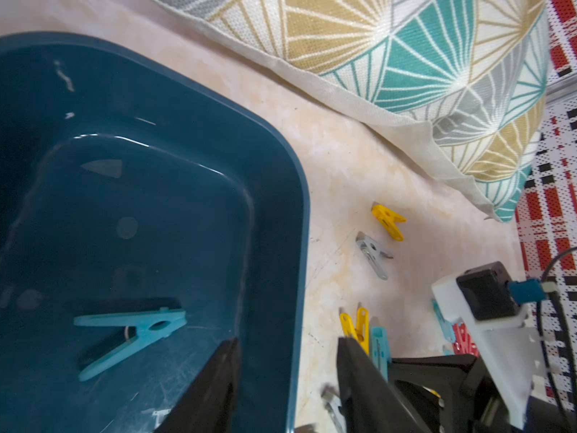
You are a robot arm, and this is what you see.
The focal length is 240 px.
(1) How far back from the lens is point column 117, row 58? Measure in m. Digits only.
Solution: 0.116
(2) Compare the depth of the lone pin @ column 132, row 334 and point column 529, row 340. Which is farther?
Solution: point column 529, row 340
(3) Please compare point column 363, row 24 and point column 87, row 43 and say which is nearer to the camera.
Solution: point column 87, row 43
